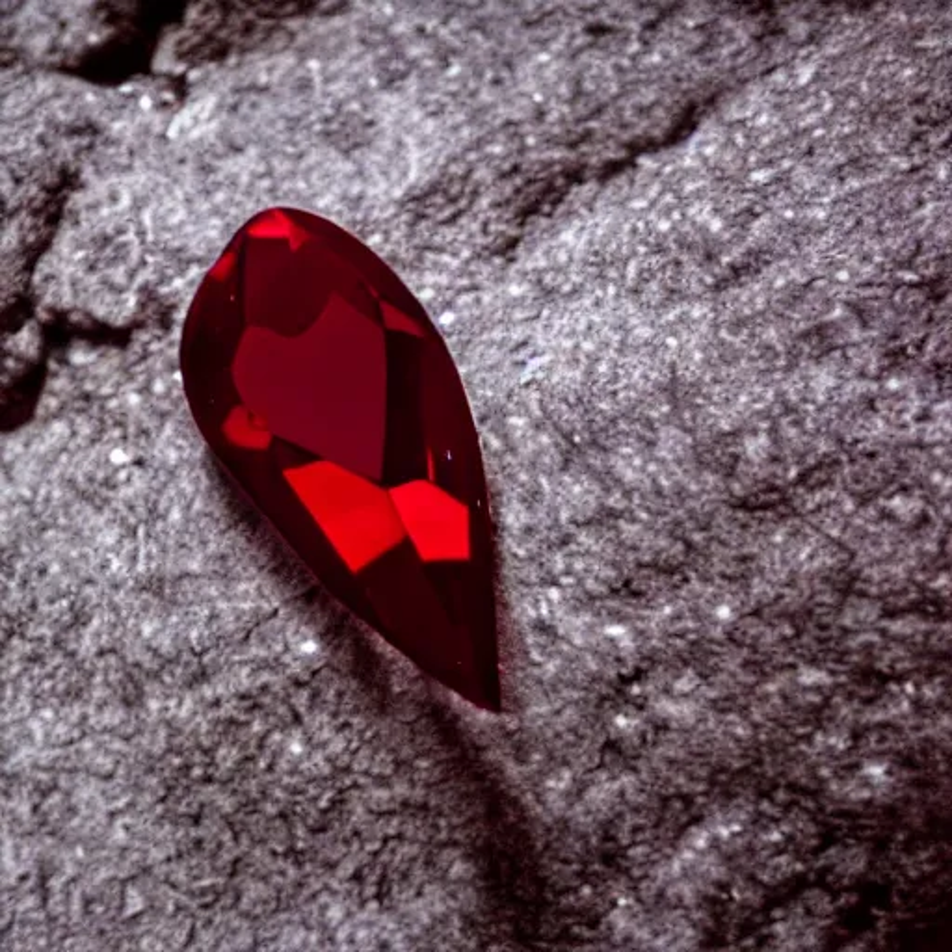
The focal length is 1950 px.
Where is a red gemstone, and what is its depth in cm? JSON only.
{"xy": [350, 436], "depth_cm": 6.3}
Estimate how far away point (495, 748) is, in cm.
6.5
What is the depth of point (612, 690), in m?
0.06
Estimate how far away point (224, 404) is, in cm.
6.5
